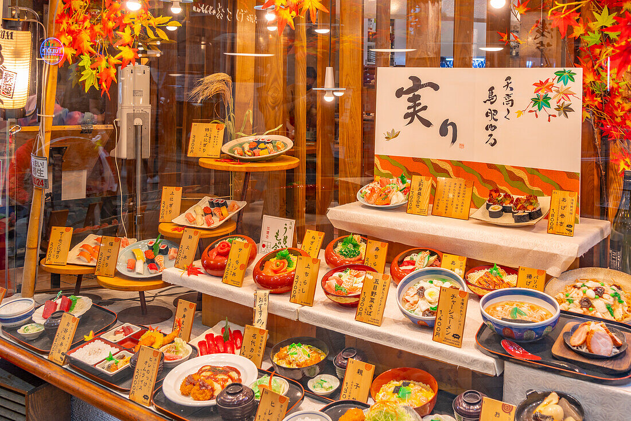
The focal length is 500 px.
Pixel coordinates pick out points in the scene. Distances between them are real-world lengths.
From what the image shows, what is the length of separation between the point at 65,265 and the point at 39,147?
2.60 ft

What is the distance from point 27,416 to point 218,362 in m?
1.17

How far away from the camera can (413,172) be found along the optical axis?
269 cm

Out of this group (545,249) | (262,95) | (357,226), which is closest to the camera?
(545,249)

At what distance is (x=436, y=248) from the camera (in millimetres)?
2424

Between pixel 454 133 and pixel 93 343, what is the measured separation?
215cm

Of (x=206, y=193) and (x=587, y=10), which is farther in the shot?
(x=206, y=193)

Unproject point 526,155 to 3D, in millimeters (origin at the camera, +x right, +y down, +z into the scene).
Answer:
(981, -258, 2346)

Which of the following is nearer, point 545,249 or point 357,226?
point 545,249

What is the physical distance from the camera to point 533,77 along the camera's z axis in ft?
7.50

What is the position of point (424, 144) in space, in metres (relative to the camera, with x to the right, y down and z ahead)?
(0.57, -0.34, 2.62)

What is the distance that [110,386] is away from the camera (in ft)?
7.69

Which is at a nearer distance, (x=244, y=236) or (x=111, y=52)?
(x=244, y=236)

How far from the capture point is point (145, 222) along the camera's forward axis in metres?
3.39

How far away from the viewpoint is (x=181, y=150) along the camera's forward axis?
335 cm

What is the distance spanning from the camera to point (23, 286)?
3.25 metres

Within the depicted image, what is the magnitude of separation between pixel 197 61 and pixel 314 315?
1.89m

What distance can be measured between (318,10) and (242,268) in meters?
1.51

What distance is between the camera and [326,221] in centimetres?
294

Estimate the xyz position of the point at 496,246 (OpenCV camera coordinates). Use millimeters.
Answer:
(782, 157, 2178)

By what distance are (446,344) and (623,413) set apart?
586mm

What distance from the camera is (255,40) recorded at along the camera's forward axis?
3131 mm

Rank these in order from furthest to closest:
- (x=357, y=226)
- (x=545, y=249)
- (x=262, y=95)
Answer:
(x=262, y=95) → (x=357, y=226) → (x=545, y=249)
